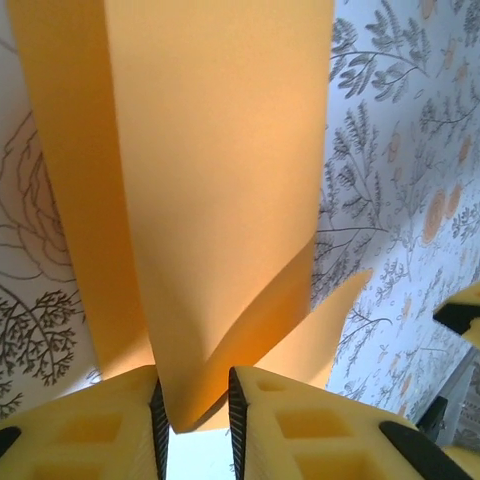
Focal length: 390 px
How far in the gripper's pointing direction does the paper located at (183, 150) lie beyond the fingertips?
0.025 m.

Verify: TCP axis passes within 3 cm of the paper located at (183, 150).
No.

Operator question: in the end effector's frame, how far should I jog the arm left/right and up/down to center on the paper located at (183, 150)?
0.004 m to the left, 0.050 m up.

